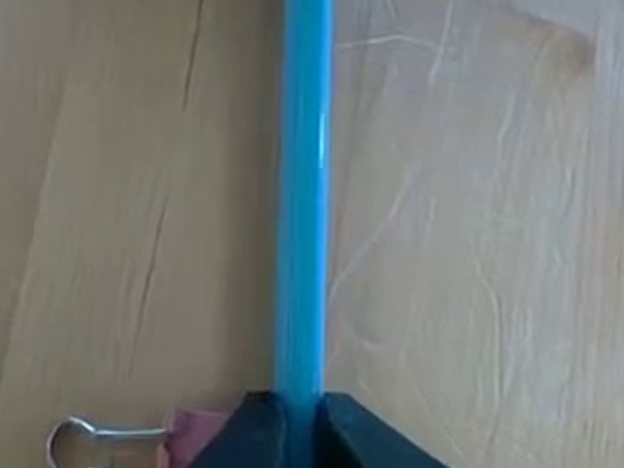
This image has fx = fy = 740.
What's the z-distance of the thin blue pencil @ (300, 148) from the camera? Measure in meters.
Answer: 0.120 meters
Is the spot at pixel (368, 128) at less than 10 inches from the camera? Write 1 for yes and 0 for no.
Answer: 1
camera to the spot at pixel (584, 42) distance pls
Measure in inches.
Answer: 5.9 inches
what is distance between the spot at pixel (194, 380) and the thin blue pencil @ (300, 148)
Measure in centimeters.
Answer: 4.1 centimeters
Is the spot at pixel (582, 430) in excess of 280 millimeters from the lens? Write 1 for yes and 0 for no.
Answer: 0
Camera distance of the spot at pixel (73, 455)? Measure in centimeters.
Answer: 9.7 centimeters
